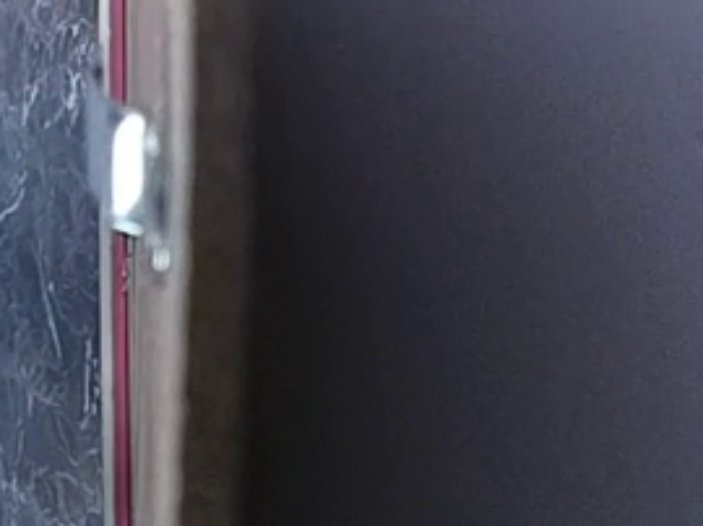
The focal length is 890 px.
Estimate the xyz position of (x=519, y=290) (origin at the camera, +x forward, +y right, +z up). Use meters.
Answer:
(0.174, 0.033, -0.005)

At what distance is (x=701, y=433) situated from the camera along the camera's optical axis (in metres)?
0.137

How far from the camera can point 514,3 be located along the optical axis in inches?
6.83

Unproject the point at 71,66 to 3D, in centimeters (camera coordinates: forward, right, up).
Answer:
(43.8, -14.0, 10.4)

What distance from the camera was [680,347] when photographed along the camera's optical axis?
14.1cm

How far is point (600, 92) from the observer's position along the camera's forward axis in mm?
156

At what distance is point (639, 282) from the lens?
5.88 inches

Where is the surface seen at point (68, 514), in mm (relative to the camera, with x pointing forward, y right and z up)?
(461, -154, -138)

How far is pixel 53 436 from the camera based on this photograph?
48.7cm

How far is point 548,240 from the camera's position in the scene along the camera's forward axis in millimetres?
168

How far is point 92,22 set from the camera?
404 millimetres

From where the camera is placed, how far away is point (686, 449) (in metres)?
0.140
